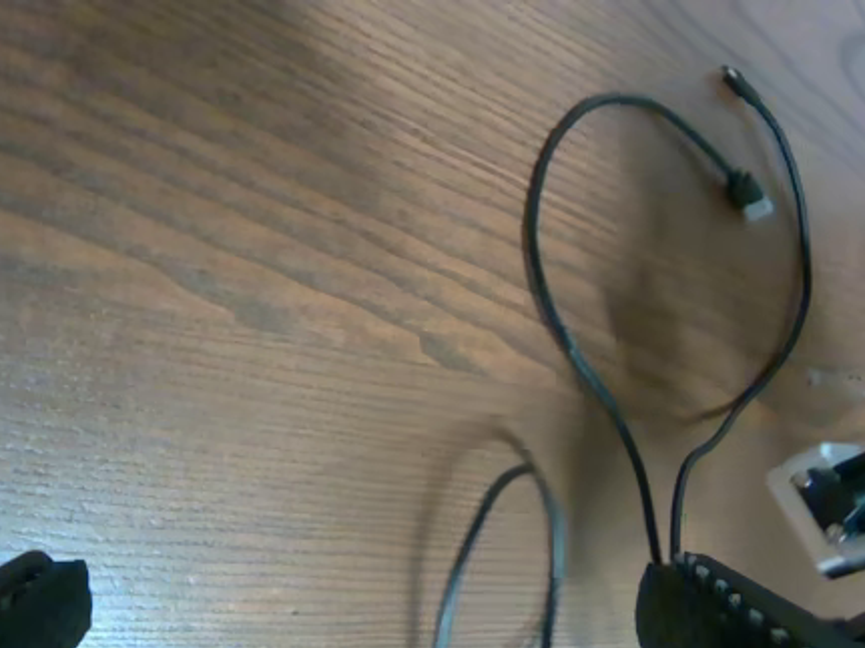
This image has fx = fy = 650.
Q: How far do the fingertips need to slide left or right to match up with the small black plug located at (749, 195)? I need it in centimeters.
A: 22.2 right
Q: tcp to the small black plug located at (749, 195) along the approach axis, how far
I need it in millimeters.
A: 310
